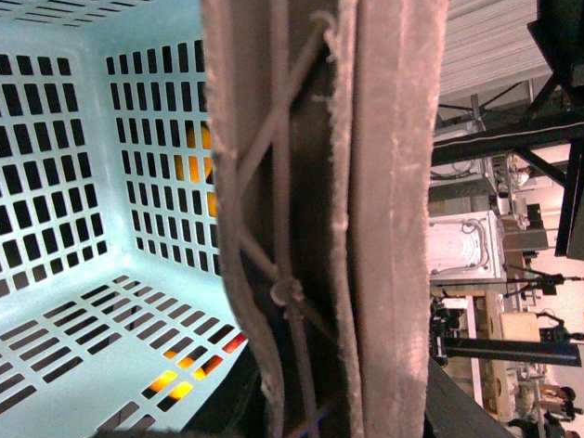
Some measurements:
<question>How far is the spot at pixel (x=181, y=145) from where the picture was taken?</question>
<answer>Approx. 30.0 cm.</answer>
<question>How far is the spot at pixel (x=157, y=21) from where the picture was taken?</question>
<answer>Approx. 25.7 cm.</answer>
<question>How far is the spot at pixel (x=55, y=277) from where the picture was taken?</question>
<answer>Approx. 31.5 cm.</answer>
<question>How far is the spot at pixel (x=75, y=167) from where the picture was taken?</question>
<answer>Approx. 31.0 cm.</answer>
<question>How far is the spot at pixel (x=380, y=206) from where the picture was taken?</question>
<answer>Approx. 7.8 cm.</answer>
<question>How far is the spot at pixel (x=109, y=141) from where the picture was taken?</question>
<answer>Approx. 31.9 cm.</answer>
